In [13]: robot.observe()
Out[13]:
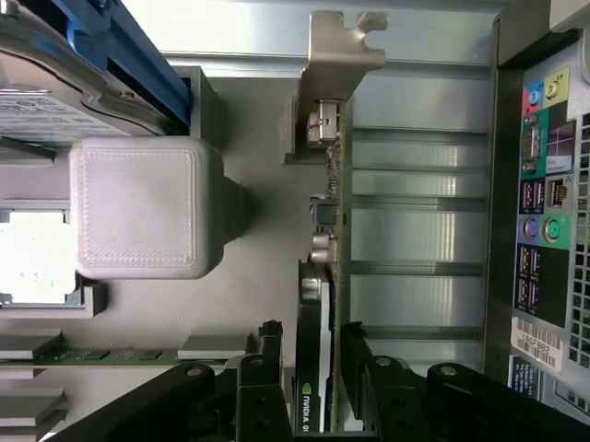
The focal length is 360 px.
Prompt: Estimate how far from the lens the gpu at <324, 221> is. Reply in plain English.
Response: 13.9 centimetres.

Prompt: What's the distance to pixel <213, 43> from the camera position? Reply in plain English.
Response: The camera is 21.2 centimetres from pixel <213, 43>.

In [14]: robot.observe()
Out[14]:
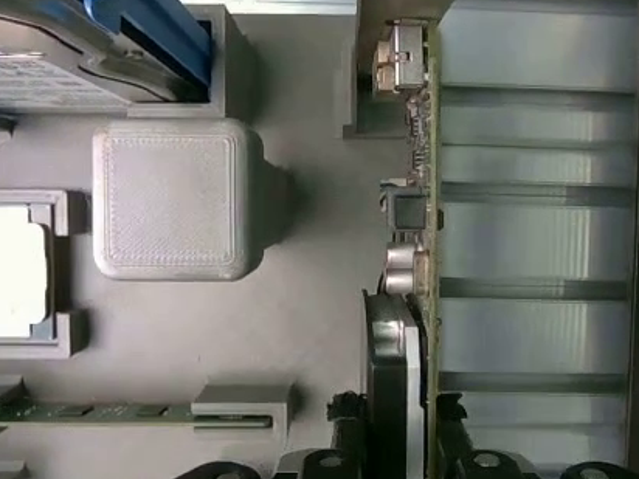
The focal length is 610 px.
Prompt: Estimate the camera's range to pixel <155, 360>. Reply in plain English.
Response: Somewhere near 25.5 centimetres.

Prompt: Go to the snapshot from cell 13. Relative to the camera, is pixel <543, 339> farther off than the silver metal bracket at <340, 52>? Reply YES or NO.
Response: YES

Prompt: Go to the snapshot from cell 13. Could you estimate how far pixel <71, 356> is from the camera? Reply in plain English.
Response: That's 19.6 centimetres.

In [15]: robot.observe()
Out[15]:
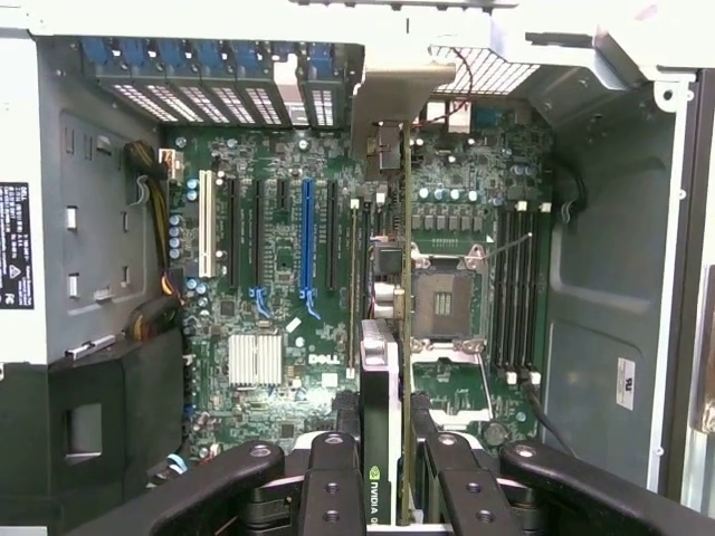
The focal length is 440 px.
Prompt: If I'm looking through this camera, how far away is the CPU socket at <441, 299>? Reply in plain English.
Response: 37.5 centimetres from the camera.

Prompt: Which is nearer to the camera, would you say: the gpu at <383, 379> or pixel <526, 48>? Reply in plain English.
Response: Going with the gpu at <383, 379>.

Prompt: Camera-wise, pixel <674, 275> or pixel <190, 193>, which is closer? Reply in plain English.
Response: Pixel <674, 275> is closest.

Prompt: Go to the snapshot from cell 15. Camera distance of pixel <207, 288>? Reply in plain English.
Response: It's roughly 36.7 centimetres from the lens.

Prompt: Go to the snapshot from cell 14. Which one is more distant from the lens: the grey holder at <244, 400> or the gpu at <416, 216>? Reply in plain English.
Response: The grey holder, by depth.

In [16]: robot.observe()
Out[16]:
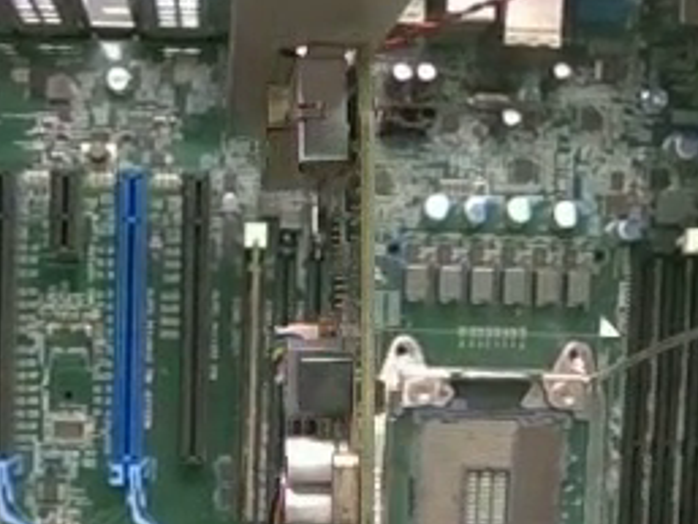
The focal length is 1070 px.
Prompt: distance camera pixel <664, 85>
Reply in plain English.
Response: Depth: 36.5 centimetres.

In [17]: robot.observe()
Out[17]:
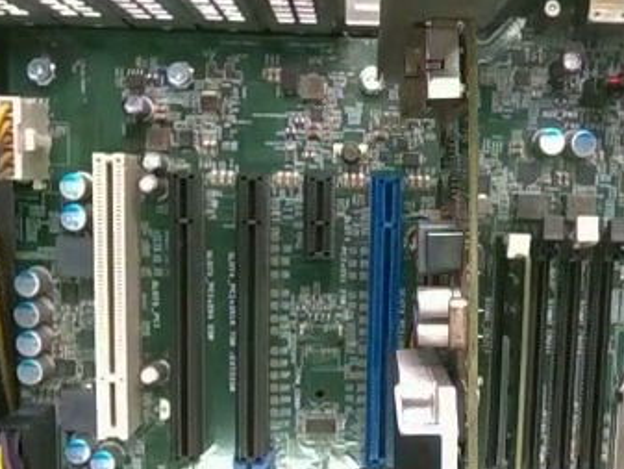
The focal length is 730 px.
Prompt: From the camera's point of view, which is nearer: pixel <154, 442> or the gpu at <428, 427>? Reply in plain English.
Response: The gpu at <428, 427> is nearer.

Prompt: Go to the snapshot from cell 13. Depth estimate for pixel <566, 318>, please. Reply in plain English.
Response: It's about 16.7 centimetres away.

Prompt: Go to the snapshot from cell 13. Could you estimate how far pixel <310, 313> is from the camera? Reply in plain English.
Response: The camera is 13.8 centimetres from pixel <310, 313>.

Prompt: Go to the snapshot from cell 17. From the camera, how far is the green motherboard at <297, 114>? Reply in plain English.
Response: Maybe 22.9 centimetres.

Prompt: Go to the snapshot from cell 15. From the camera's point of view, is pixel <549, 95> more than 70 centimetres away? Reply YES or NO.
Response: NO

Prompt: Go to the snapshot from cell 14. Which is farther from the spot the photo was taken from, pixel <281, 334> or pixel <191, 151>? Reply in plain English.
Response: Pixel <281, 334> is more distant.

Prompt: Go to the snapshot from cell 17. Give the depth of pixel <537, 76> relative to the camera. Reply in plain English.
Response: Approximately 22.4 centimetres.

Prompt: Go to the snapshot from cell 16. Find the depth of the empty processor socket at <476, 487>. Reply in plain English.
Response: Roughly 34.6 centimetres.

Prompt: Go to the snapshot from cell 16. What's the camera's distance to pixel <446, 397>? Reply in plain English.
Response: I'd say 34.6 centimetres.

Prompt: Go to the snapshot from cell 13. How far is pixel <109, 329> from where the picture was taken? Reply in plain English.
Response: That's 21.2 centimetres.

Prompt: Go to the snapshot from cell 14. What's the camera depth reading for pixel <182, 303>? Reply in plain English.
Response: The depth is 25.3 centimetres.

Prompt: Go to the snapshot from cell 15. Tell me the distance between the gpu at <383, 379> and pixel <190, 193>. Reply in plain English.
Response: That's roughly 28.7 centimetres.

